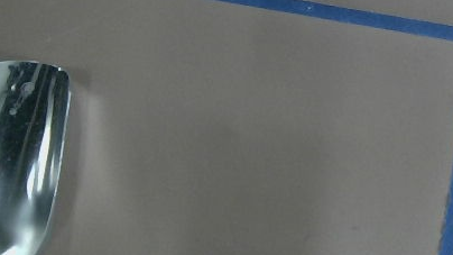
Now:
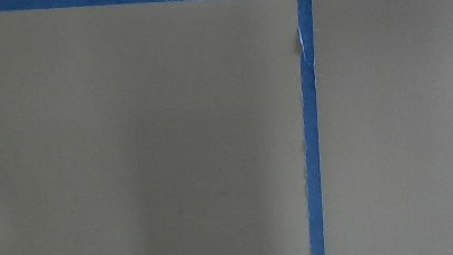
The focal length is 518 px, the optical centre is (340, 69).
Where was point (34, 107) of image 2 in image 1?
[185, 95]
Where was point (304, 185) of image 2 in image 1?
[438, 240]
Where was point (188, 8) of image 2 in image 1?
[362, 33]
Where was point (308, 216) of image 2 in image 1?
out of view
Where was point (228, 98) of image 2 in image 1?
[381, 132]
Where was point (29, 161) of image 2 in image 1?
[167, 148]
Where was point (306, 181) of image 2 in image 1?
[442, 236]
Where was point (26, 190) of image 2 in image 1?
[156, 177]
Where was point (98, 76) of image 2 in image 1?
[256, 80]
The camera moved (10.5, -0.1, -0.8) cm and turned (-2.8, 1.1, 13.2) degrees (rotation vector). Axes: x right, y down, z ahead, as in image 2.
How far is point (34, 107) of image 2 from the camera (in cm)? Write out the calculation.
Same point in image 1: (185, 95)
Lens distortion: small
With the camera's turn undone = (185, 95) rotated by (2.8, -1.1, -13.2) degrees = (182, 106)
Shift in x = 182 - 34 = 148 px
Pixels from centre = 182 - 340 = -158 px
Depth = (focal length × move right - pixels from centre × move ahead) / shift = (518 × 10.5 - (-158) × (-0.8)) / 148 = (5439 - 126.4) / 148 = 5312.6 / 148 = 35.9 cm
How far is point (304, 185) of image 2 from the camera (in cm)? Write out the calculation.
Same point in image 1: (438, 240)
Lens distortion: small
With the camera's turn undone = (438, 240) rotated by (2.8, -1.1, -13.2) degrees = (459, 187)
Shift in x = 459 - 304 = 155 px
Pixels from centre = 459 - 340 = 119 px
Depth = (focal length × move right - pixels from centre × move ahead) / shift = (518 × 10.5 - 119 × (-0.8)) / 155 = (5439 - (-95.2)) / 155 = 5534.2 / 155 = 35.7 cm
